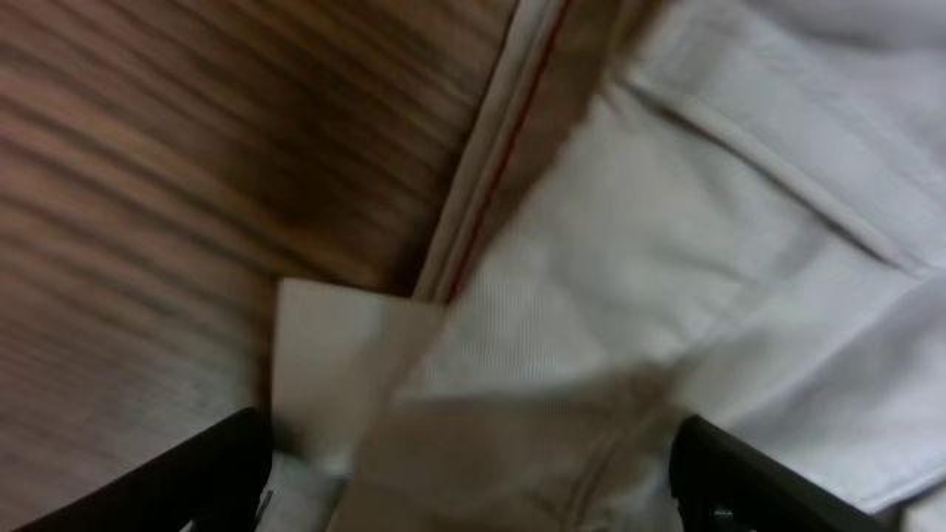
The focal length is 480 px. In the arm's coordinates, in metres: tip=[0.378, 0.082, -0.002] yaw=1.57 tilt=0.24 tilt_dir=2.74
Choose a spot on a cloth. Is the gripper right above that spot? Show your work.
Cloth: pixel (707, 281)
Going straight down, the gripper lands at: (468, 424)
Offset right in the picture ~ 0.048 m
Offset up in the picture ~ 0.031 m
Picture right, in the arm's axes = (cos(yaw), sin(yaw)) = (cos(1.57), sin(1.57)) = (0.001, 1.000)
Picture up, in the arm's axes = (-sin(yaw), cos(yaw)) = (-1.000, 0.001)
Move = offset right * picture right + offset up * picture up = 0.048 * (0.001, 1.000) + 0.031 * (-1.000, 0.001) = (-0.031, 0.048) m
Target = tip + move = (0.378, 0.082) + (-0.031, 0.048) = (0.347, 0.130) m
Length of the move = sqrt((-0.031)**2 + 0.048**2) = 0.057 m
Lined up (within 0.02 m)? 0.057 >= 0.02, so no
